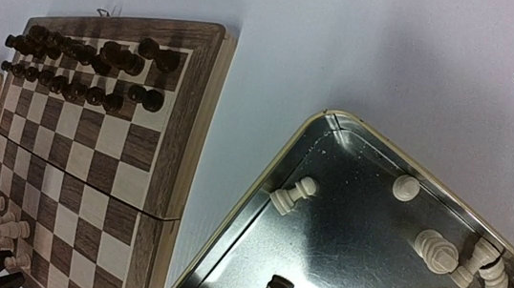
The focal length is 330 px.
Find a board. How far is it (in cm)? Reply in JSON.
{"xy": [97, 180], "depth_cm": 23.6}
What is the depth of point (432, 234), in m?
0.18
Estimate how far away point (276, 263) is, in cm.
21.4
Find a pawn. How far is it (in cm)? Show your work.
Position in the image: (285, 199)
Endpoints: (275, 205), (313, 180)
Size in pixels = √((313 − 275)² + (205 − 180)²) = 45 px
True size ≈ 2.8 cm
Depth = focal length × true size / size in pixels = 330 × 2.8 / 45 = 20.5 cm
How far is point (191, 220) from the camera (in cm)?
23.7
